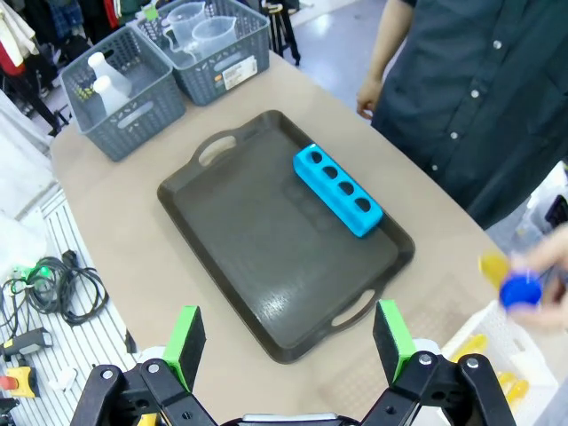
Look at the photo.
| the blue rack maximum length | 6.8 inches |
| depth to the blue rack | 19.2 inches |
